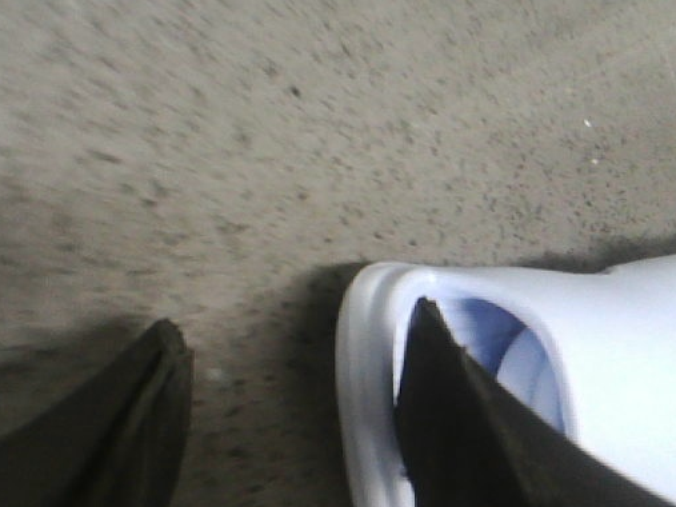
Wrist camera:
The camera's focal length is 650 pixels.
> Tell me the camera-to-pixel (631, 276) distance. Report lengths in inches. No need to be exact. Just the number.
8
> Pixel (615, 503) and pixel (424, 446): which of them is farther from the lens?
pixel (424, 446)
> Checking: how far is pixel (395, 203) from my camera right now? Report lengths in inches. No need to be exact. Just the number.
8
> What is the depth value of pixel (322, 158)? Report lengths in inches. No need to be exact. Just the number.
7
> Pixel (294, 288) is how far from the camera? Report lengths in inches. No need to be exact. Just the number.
6
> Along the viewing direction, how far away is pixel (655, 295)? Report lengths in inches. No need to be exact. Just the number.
8
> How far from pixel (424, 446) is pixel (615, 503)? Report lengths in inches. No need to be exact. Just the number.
2
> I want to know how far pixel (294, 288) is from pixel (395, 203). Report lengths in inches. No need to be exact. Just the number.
2
